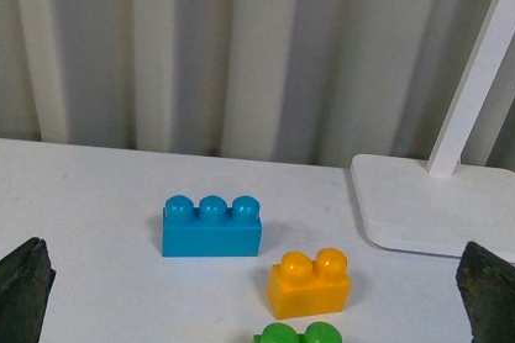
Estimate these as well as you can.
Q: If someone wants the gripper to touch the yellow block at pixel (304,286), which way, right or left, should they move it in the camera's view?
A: right
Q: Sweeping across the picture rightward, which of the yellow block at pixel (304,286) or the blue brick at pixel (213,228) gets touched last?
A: the yellow block
